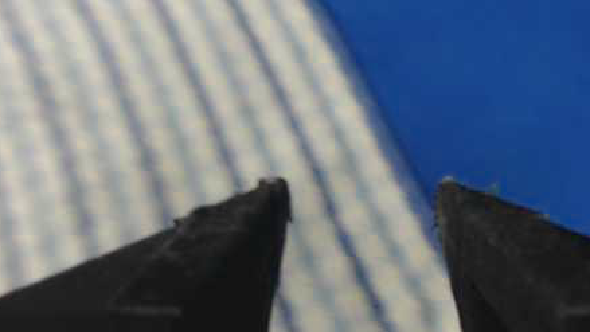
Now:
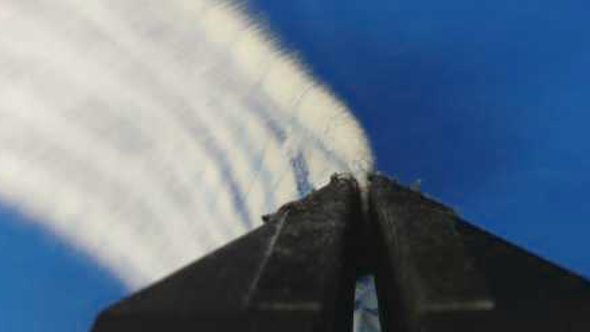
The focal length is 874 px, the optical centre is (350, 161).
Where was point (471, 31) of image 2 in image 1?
out of view
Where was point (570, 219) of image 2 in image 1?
[550, 163]
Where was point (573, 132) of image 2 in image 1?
[546, 72]
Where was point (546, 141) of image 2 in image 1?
[516, 83]
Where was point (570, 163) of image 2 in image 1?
[545, 104]
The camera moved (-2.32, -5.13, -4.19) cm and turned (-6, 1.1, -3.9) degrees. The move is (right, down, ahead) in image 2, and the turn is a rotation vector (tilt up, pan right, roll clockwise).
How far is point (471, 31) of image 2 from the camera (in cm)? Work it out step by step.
Same point in image 1: out of view, so can't triangulate
Depth by eye ≈ 38.9 cm
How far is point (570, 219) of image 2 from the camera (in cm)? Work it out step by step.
Same point in image 1: (550, 163)
Lens distortion: small
With the camera's turn undone = (550, 163) rotated by (6, -1.1, 3.9) degrees = (536, 84)
Parallax in y = 84 - 219 = -135 px
Pixels from centre = 84 - 161 = -77 px
Depth = (focal length · move down - pixels from centre · move ahead) / parallax = (874 · (-5.13) - (-77) · (-4.19)) / (-135) = (-4483.62 - 322.63) / (-135) = -4806.25 / (-135) = 35.6 cm
